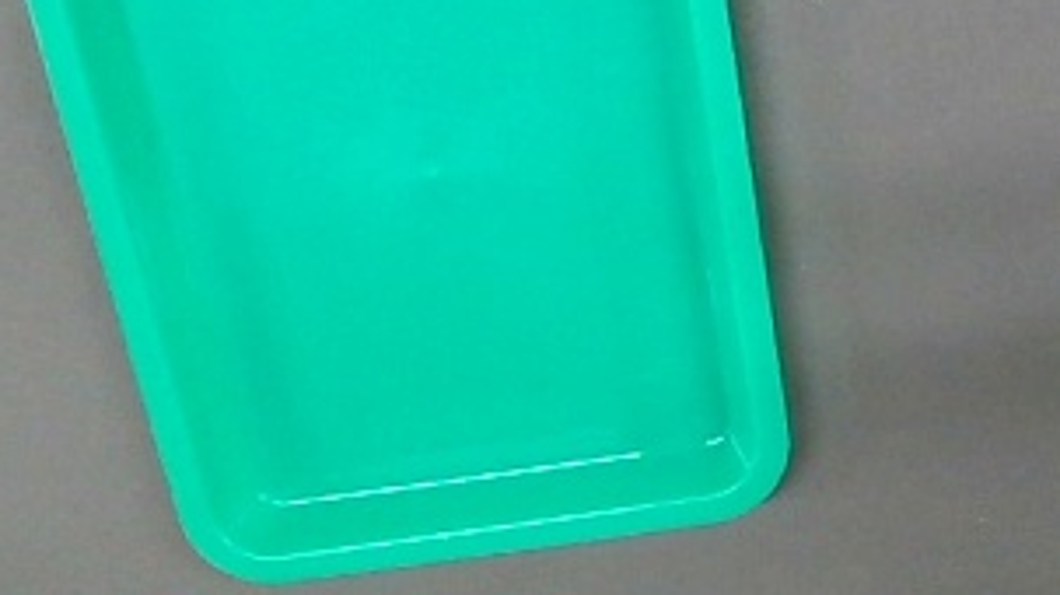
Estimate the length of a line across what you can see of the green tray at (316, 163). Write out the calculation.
True span: about 26.0 cm
Edges: (89, 199), (735, 99)
Span in the image = sqrt((735 - 89)^2 + (199 - 99)^2) = 654 px
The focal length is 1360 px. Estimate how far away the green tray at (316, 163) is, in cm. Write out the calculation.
Distance = focal length * true span / span in the image = 1360 * 26.0 / 654 = 54.1 cm
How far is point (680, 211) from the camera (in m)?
0.570
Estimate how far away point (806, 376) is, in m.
0.595
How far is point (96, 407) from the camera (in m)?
0.594
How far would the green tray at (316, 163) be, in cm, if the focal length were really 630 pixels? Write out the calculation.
Distance = focal length * true span / span in the image = 630 * 26.0 / 654 = 25.0 cm
